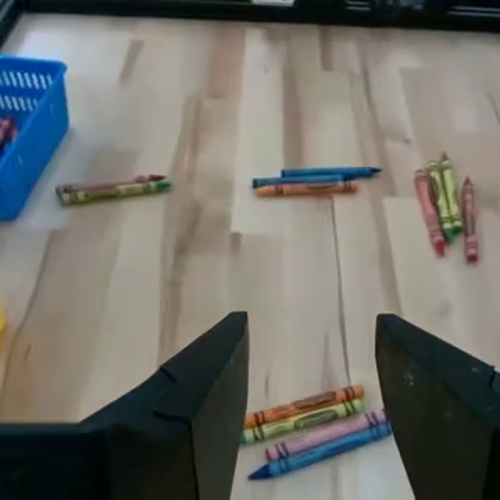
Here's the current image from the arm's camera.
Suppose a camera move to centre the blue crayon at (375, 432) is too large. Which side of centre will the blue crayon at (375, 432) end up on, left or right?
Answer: left
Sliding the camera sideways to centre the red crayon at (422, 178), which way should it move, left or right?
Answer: right
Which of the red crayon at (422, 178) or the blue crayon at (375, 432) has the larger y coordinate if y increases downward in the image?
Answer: the blue crayon
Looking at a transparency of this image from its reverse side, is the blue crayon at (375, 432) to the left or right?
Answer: left
